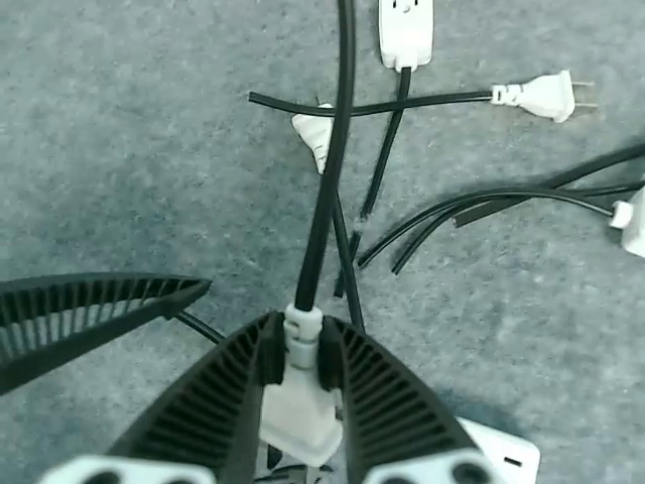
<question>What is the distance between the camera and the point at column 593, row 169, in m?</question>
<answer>0.217</answer>
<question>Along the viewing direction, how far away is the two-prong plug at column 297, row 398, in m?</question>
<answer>0.125</answer>
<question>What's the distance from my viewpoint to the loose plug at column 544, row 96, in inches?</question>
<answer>8.7</answer>
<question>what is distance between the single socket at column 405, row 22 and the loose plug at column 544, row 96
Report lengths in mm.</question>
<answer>83</answer>
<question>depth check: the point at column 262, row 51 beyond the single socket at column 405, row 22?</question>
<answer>Yes.</answer>
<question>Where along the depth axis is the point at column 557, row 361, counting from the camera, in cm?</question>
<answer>19.9</answer>
